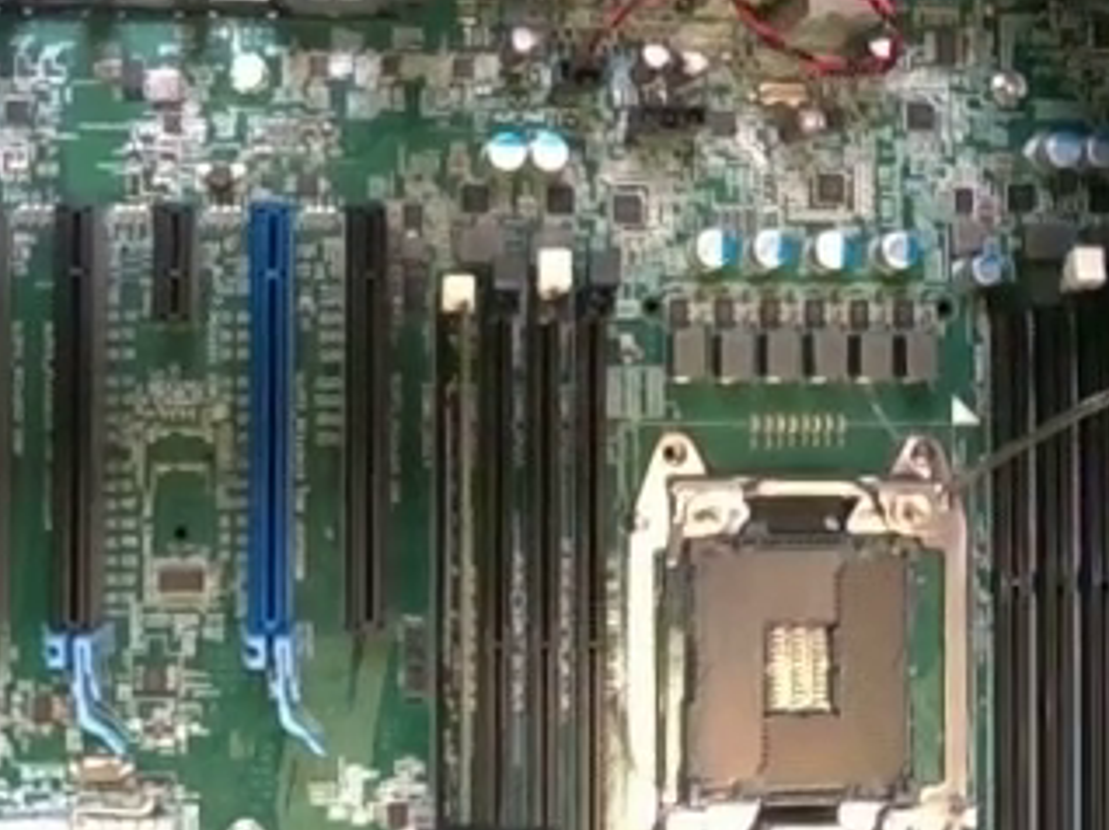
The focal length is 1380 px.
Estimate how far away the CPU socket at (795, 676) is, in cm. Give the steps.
Physical size ≈ 7.6 cm
Endpoints: (793, 820), (798, 474)
Apparent size = √((798 - 793)² + (820 - 474)²) = 346 px
Depth = focal length · physical size / apparent size = 1380 · 7.6 / 346 = 30.3 cm
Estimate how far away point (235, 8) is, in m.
0.30
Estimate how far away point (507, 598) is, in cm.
29.9
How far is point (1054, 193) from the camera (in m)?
0.31
